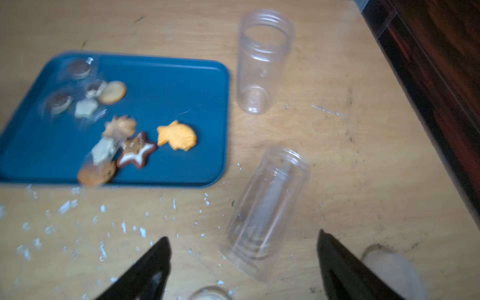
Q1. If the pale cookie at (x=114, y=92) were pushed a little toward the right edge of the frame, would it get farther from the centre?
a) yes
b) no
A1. b

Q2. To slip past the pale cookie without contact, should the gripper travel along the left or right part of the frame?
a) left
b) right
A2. b

